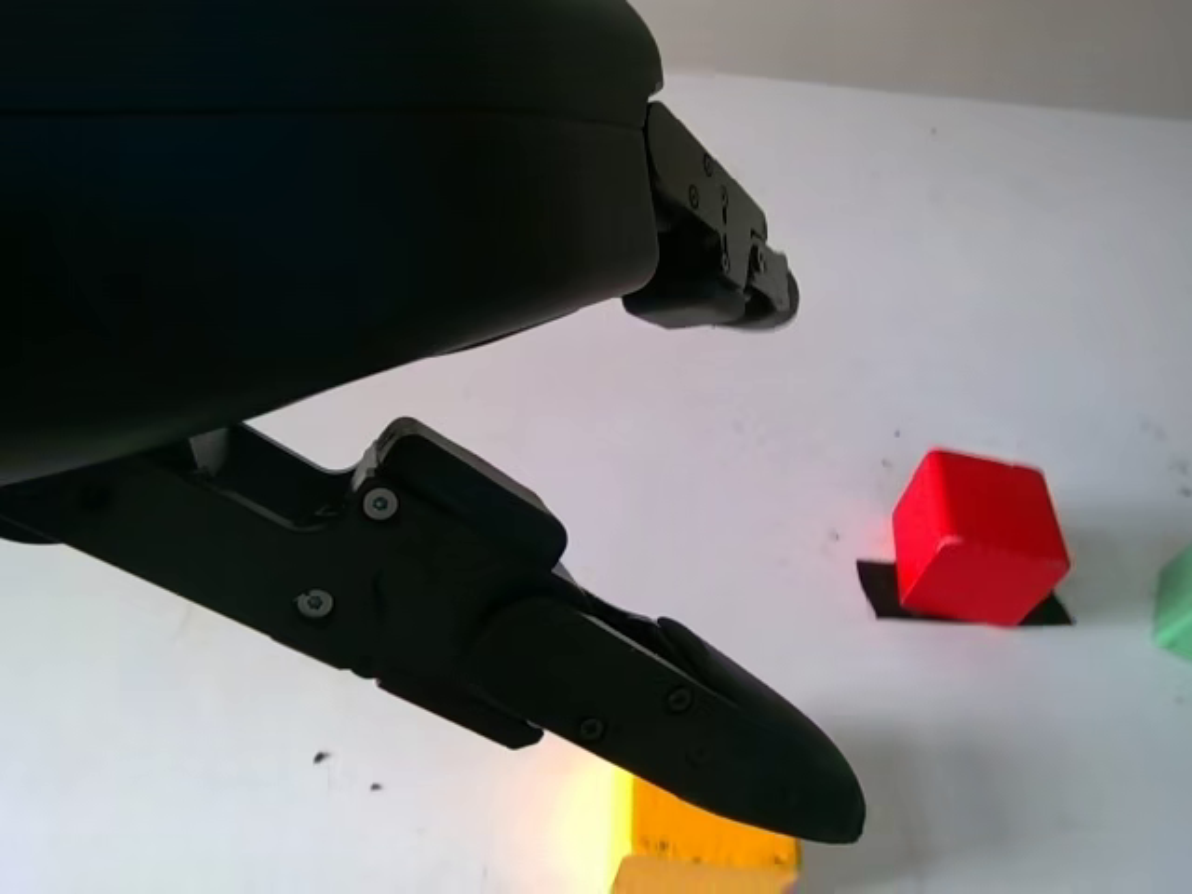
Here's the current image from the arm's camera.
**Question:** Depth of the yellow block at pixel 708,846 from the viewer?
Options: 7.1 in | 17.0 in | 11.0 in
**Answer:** 7.1 in

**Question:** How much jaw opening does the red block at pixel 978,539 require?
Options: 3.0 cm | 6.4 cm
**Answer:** 6.4 cm

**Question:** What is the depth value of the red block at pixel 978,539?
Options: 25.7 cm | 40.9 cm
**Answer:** 25.7 cm

